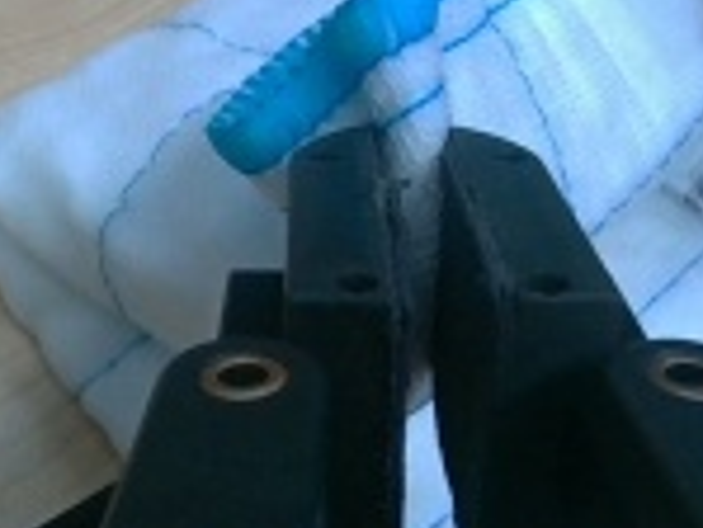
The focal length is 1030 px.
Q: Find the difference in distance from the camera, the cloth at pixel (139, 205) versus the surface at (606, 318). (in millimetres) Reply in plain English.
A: Seen from the camera, the cloth at pixel (139, 205) lies further off than the surface at (606, 318) by about 52 millimeters.
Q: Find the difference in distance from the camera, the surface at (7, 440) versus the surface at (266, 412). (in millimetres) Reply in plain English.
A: Seen from the camera, the surface at (7, 440) lies further off than the surface at (266, 412) by about 77 millimeters.
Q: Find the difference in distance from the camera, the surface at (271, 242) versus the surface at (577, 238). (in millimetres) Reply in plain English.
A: Seen from the camera, the surface at (271, 242) lies further off than the surface at (577, 238) by about 27 millimeters.
